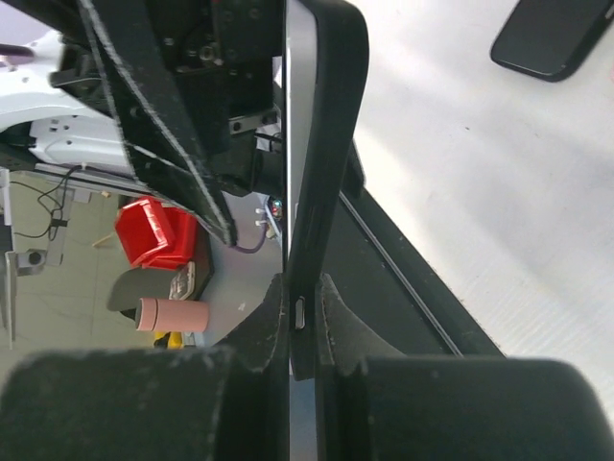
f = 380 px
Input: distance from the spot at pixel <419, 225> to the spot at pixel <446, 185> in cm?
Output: 4.4 centimetres.
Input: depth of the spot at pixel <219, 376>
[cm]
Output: 3.3 centimetres.
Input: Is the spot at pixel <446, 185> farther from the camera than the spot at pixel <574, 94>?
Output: Yep.
